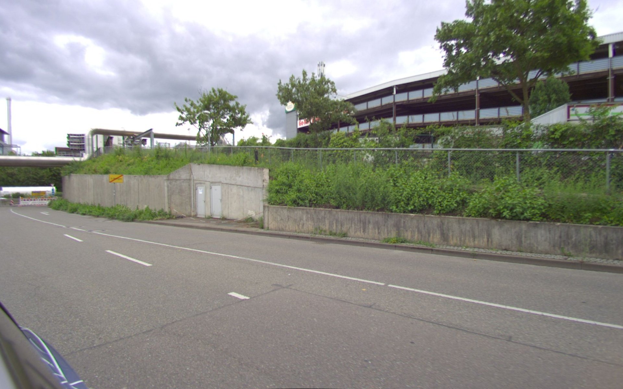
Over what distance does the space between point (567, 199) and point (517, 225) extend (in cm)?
126

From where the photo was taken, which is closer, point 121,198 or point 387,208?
point 387,208

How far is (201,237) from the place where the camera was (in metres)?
11.3

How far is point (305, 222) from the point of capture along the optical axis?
11816 millimetres

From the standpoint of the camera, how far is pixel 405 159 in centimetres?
1398

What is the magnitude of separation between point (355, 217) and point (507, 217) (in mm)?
4194

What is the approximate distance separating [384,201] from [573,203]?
4.70 metres

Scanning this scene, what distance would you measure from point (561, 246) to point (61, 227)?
1911 centimetres

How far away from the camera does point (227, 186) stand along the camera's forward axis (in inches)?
697

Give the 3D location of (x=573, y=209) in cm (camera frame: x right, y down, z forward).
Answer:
(613, 37, 745)

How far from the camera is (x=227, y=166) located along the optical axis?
1766 cm

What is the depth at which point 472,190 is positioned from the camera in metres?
9.46

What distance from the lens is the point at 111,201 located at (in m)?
26.4

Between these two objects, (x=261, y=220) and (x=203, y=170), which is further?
(x=203, y=170)

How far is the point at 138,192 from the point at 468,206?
21342 mm

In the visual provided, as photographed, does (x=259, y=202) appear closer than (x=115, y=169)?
Yes

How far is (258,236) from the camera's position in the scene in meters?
11.7

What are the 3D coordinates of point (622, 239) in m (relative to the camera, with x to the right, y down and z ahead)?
(6.42, 0.91, 6.59)

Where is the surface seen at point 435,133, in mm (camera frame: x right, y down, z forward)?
(5220, -2362, 13116)

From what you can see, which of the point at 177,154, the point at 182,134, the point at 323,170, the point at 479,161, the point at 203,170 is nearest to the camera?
the point at 479,161

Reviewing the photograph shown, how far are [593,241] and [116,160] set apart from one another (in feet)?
112

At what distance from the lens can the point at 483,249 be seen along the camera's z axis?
7.86 meters

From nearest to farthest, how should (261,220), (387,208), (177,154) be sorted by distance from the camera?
(387,208), (261,220), (177,154)
